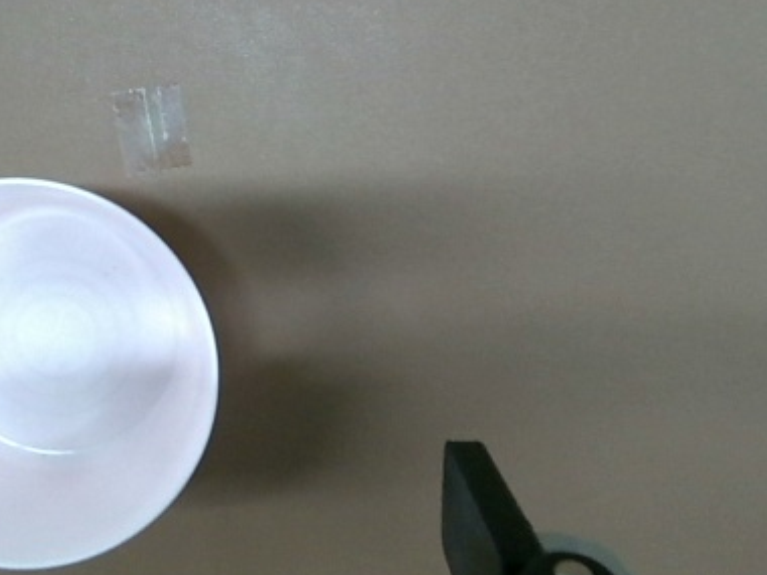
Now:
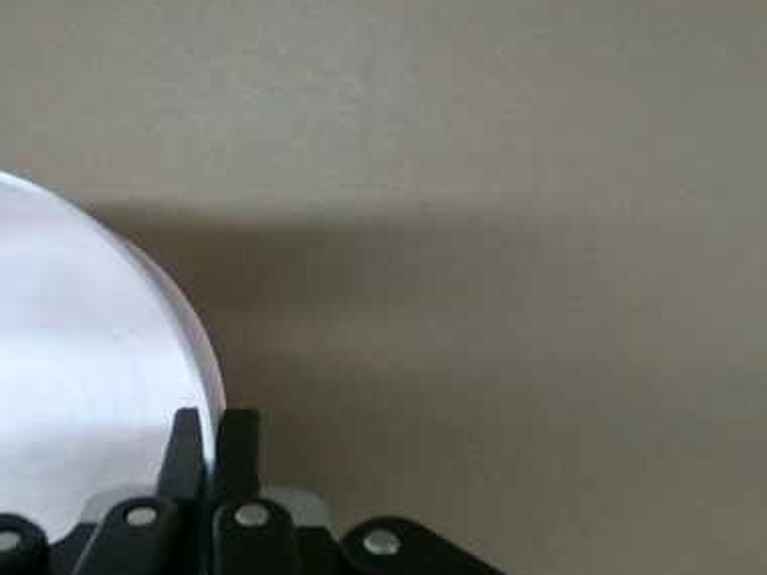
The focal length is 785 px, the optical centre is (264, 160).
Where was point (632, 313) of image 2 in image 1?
[655, 127]
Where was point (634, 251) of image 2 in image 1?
[655, 69]
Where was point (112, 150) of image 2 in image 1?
[166, 4]
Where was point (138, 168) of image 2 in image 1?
[191, 19]
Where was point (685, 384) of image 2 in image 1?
[706, 189]
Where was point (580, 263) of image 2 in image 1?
[605, 83]
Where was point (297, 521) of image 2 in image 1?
on the gripper
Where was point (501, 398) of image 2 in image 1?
[538, 211]
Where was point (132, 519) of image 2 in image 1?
on the gripper
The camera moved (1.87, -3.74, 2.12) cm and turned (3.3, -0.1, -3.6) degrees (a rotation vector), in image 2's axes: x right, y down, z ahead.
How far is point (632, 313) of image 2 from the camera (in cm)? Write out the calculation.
Same point in image 1: (655, 127)
Lens distortion: small
With the camera's turn undone = (655, 127) rotated by (-3.3, 0.1, 3.6) degrees = (657, 197)
Disparity in y = 197 - 313 = -116 px
Pixels from centre = 197 - 160 = 37 px
Depth = (focal length * move down - pixels from centre * move ahead) / disparity = (785 * (-3.74) - 37 * 2.12) / (-116) = (-2935.9 - 78.44) / (-116) = -3014.34 / (-116) = 26.0 cm
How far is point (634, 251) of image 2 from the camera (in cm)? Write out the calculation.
Same point in image 1: (655, 69)
Lens distortion: small
With the camera's turn undone = (655, 69) rotated by (-3.3, 0.1, 3.6) degrees = (659, 139)
Disparity in y = 139 - 251 = -112 px
Pixels from centre = 139 - 160 = -21 px
Depth = (focal length * move down - pixels from centre * move ahead) / disparity = (785 * (-3.74) - (-21) * 2.12) / (-112) = (-2935.9 - (-44.52)) / (-112) = -2891.38 / (-112) = 25.8 cm
